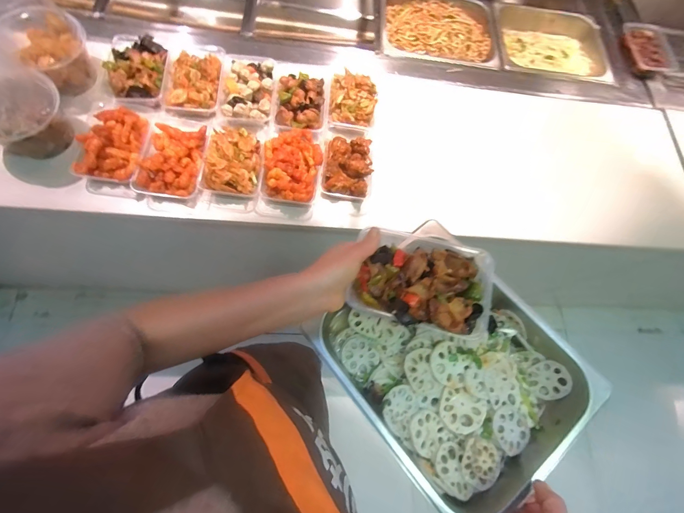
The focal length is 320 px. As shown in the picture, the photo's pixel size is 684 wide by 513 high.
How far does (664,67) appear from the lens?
945 millimetres

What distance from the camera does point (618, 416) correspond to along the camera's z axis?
158.6cm

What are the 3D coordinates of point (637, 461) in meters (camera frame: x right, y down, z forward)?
(1.409, 0.976, 1.526)

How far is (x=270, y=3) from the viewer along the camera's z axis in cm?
108.2

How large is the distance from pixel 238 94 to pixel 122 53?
10.84 inches

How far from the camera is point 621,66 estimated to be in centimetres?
95.9

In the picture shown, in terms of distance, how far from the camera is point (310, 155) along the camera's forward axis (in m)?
0.633

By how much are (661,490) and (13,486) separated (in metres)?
2.294

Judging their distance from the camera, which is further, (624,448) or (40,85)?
(624,448)

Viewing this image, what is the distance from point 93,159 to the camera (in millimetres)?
579

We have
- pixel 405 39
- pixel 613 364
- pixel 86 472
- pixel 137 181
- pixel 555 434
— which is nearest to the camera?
pixel 86 472

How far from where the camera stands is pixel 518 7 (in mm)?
1051

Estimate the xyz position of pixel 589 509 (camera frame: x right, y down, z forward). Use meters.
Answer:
(1.143, 1.171, 1.481)

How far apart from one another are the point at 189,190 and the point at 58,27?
1.458 feet

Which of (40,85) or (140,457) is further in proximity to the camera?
(40,85)

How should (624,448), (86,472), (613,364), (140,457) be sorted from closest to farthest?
1. (86,472)
2. (140,457)
3. (624,448)
4. (613,364)

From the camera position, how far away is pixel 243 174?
1.983 feet

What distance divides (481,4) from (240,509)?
4.401 ft

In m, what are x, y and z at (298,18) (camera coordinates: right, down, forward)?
(-0.156, -0.848, 1.142)

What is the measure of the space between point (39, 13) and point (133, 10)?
0.472m

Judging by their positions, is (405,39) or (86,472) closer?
(86,472)

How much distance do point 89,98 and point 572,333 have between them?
2103 mm

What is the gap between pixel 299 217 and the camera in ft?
2.112
